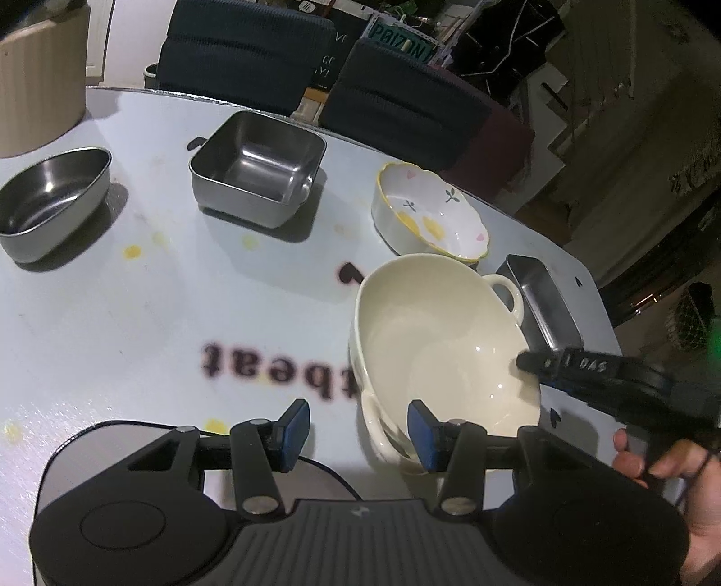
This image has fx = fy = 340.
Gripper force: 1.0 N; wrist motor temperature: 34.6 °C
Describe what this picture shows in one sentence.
A large cream bowl with two handles is tilted up above a white table that also holds several metal containers and a yellow-rimmed white dish, with black gripper parts in the foreground and a hand at the right.
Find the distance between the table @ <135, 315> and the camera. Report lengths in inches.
Roughly 7.9 inches.
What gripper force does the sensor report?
The reported gripper force is 1.0 N.
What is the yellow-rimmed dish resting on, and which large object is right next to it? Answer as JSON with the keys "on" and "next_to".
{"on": "white table", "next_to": "cream bowl with two handles"}
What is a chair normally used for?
A chair is normally used for sitting on.
